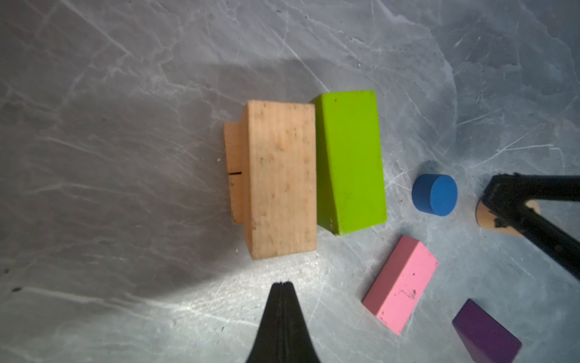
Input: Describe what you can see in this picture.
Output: Several coloured and plain wooden blocks, including green, pink, purple and blue ones, sit on a grey marbled surface, with dark gripper tips at the bottom edge and a black object at the right.
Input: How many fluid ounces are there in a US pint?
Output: 16 fluid ounces
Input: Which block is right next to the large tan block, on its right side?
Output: The lime-green block
Input: So how far away from us is the tan bar located at (281, 179) in this picture?
Output: 0.084 meters
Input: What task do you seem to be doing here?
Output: I seem to be stacking or arranging blocks.
Input: Camera distance of the lime-green bar located at (351, 160)?
Output: 0.094 meters
